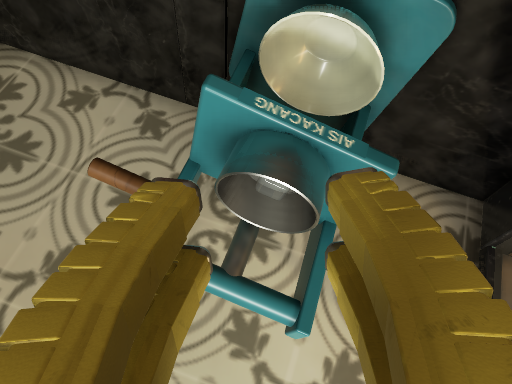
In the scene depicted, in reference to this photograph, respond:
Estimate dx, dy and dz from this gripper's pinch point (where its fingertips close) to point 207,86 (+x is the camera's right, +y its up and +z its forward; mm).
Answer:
(-44, 104, 178)

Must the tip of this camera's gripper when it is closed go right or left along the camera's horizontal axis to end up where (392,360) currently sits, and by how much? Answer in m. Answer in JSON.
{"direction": "right", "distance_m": 0.024}

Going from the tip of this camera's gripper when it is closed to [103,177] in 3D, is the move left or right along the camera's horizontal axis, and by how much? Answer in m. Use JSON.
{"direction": "left", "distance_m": 0.163}

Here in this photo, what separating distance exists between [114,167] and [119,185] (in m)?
0.02

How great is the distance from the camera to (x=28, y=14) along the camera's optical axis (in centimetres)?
62.7

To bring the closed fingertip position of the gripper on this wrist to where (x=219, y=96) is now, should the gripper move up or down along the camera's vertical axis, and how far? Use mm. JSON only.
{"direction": "up", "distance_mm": 96}

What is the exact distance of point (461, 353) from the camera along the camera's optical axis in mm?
68

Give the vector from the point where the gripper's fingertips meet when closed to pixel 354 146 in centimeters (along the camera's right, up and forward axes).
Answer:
(8.2, 5.5, 18.7)

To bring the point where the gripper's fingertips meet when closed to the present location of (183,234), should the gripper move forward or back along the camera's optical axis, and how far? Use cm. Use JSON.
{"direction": "back", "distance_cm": 1.9}

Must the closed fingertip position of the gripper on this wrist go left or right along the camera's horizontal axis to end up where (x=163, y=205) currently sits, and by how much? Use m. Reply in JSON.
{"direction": "left", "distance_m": 0.033}

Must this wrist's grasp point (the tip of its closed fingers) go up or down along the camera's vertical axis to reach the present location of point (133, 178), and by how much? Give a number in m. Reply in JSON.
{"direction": "up", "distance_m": 0.029}

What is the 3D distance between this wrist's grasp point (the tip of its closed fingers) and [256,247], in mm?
423

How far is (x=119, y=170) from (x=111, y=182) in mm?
15

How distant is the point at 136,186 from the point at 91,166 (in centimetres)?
5.0

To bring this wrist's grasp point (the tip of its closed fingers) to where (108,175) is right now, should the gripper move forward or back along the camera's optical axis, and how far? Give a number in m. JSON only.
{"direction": "forward", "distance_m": 0.256}

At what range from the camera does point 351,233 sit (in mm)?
112

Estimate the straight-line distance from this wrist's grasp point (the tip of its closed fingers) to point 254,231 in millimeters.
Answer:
270

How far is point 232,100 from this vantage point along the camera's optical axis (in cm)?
32.6

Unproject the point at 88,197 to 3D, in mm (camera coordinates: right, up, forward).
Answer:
(-253, -8, 582)

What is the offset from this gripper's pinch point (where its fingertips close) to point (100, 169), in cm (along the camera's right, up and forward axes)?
(-16.5, 3.9, 25.6)
